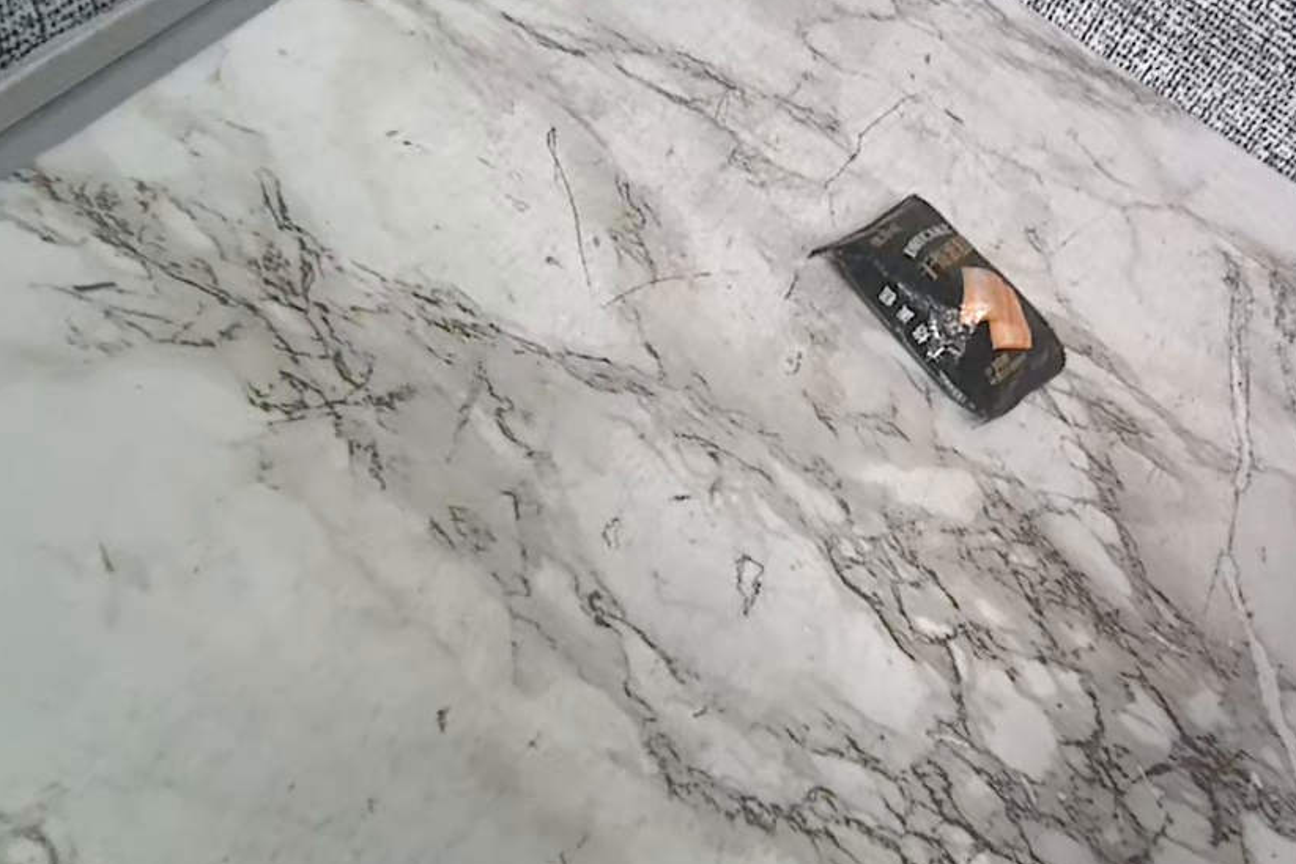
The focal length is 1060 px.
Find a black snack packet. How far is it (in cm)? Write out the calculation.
Position in the image: (984, 345)
Edges: (871, 225), (1031, 393)
Size in the image = sqrt((1031 - 871)**2 + (393 - 225)**2) = 232 px
Physical size ~ 7.1 cm
Distance = focal length * physical size / size in the image = 1060 * 7.1 / 232 = 32.4 cm
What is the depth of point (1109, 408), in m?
0.363
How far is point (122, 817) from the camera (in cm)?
20.0
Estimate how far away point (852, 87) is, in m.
0.405
